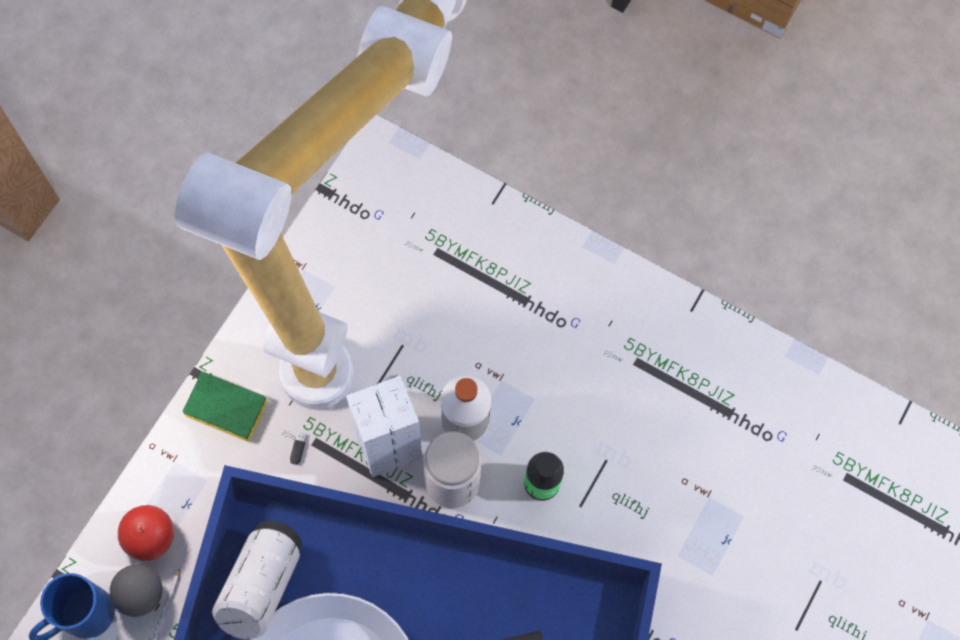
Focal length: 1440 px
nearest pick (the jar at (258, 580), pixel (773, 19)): The jar at (258, 580)
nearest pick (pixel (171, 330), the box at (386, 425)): The box at (386, 425)
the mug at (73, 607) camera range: 1.95 m
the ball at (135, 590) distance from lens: 1.89 m
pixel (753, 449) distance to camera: 2.04 m
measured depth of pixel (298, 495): 1.96 m
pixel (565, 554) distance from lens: 1.93 m
